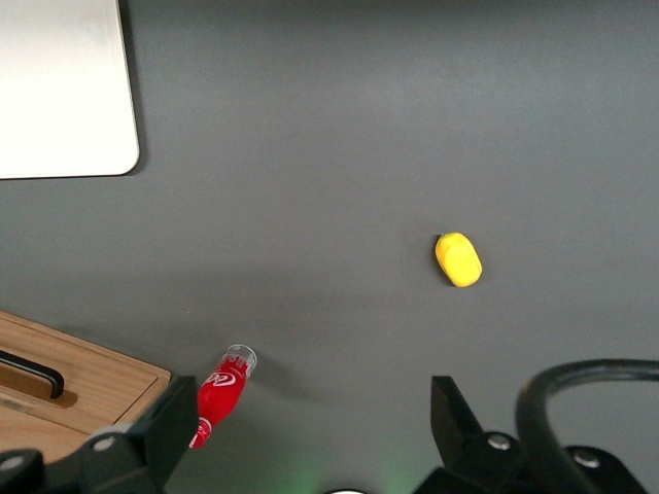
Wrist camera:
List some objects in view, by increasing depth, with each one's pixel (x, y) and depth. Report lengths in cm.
red soda bottle: [218, 395]; 51.1 cm
yellow oval object: [455, 254]; 53.9 cm
silver laptop: [66, 109]; 55.9 cm
wooden box: [103, 387]; 55.9 cm

